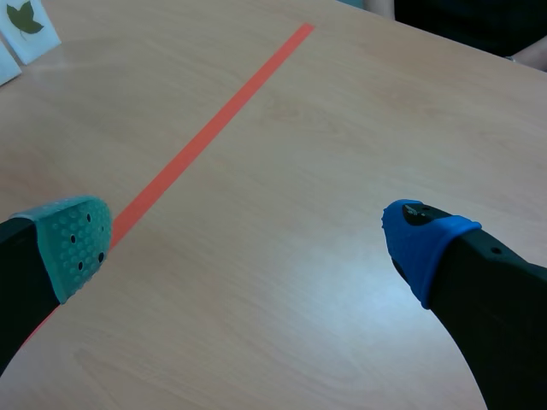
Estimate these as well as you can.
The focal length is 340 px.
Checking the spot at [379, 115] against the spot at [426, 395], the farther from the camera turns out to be the spot at [379, 115].
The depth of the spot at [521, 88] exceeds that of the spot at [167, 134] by 10.3 cm.
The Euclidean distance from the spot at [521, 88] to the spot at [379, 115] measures 24.5 cm.
